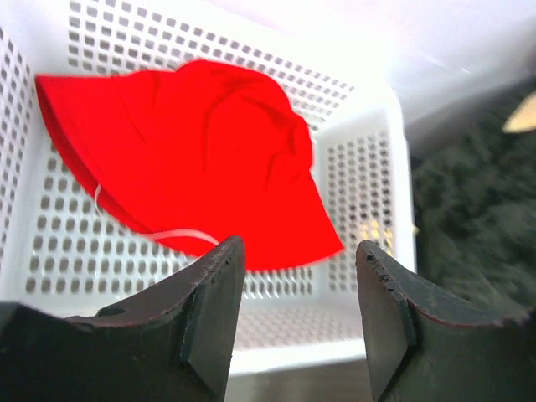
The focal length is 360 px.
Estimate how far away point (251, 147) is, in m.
0.348
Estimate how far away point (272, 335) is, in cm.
28.0
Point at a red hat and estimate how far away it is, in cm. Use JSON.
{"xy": [192, 150], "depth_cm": 31.9}
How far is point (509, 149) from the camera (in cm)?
36.0
